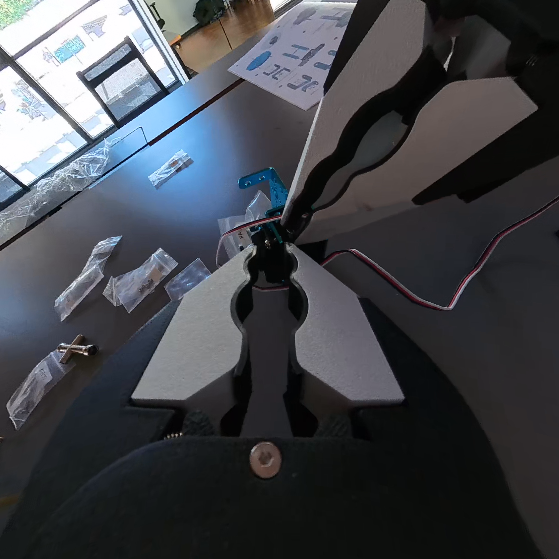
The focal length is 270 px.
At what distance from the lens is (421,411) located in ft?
0.21

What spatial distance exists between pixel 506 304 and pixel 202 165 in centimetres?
33.1

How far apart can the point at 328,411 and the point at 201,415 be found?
3.1 centimetres

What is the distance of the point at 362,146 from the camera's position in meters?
0.20

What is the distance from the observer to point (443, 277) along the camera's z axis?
0.537 feet

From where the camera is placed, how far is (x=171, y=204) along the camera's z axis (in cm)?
31.7

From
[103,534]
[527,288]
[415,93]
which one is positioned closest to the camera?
[103,534]

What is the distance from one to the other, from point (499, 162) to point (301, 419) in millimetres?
144

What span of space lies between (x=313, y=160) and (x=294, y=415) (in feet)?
0.44

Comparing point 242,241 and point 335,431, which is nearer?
point 335,431

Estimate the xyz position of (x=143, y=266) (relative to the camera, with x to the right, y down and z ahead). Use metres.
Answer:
(-0.139, -0.014, 0.272)

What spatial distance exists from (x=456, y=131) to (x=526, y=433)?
127 millimetres

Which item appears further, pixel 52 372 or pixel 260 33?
pixel 260 33

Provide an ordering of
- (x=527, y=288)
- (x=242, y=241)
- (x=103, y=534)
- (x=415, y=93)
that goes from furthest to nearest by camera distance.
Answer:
(x=242, y=241) → (x=527, y=288) → (x=415, y=93) → (x=103, y=534)

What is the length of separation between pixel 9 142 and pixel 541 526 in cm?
404.6

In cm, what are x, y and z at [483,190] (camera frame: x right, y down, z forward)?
(8.5, -3.7, 11.3)

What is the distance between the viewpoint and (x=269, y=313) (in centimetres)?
19.4

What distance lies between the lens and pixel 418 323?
0.512 ft

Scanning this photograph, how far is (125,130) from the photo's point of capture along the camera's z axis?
52.3 cm

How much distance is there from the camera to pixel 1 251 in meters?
0.43

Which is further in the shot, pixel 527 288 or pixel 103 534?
pixel 527 288

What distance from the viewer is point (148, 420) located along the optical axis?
0.199 feet

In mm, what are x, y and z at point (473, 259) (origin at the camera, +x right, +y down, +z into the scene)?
(115, -12, 163)
